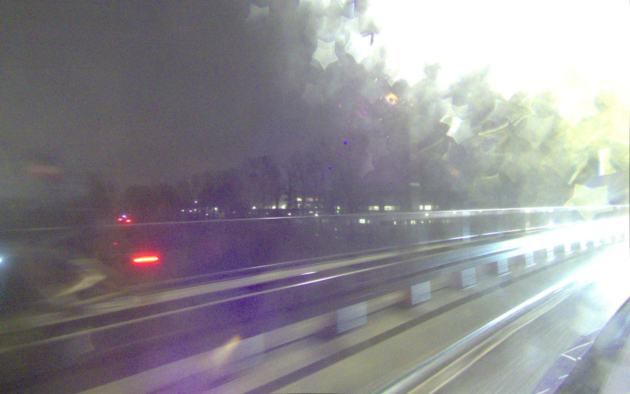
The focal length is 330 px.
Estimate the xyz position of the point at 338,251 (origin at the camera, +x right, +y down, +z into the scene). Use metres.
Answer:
(5.97, 12.00, 69.36)

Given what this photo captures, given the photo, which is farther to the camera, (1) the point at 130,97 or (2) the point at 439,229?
(2) the point at 439,229

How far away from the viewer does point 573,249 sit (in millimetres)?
8421

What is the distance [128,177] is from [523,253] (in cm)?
715

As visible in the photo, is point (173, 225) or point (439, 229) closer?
point (173, 225)

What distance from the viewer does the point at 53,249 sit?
316 centimetres

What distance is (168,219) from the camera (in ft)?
16.3

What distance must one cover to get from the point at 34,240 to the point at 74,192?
57 cm

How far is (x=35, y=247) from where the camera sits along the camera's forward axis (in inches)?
122

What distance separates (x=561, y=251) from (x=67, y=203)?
33.1 feet

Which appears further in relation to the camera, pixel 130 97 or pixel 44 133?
pixel 130 97

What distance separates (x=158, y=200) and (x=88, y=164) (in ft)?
2.48

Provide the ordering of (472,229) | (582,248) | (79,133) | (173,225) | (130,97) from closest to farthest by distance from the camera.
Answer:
(79,133) < (130,97) < (173,225) < (582,248) < (472,229)

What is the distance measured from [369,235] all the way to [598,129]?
10116 cm

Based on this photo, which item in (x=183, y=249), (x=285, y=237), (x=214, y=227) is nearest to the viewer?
(x=214, y=227)

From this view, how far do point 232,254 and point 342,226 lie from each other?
197ft

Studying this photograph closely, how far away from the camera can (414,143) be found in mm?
9487

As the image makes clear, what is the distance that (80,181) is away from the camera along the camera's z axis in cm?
315

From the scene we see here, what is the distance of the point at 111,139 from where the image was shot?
3.37 metres

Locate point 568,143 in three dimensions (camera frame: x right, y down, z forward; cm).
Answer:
(6325, -1180, 7990)

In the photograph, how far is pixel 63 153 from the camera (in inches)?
127

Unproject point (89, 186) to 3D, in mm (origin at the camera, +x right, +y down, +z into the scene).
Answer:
(-2171, -65, 3196)

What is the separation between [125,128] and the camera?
342 centimetres
